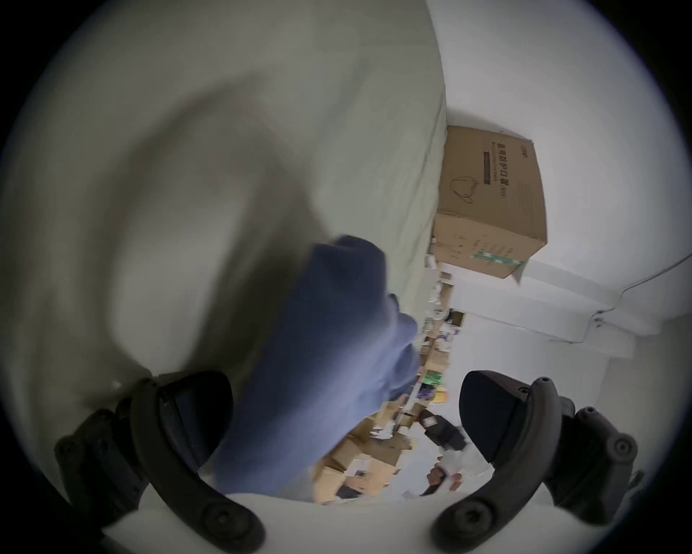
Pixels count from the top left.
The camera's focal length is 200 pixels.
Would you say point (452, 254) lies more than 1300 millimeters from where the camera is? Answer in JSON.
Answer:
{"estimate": false}
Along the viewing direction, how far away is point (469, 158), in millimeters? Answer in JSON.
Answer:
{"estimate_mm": 733}
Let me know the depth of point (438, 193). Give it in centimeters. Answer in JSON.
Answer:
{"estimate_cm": 73.0}
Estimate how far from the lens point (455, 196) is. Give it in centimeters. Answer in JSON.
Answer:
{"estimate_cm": 71.0}
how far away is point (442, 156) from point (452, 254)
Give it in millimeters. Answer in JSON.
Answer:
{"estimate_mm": 475}
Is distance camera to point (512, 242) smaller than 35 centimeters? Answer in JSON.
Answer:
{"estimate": false}
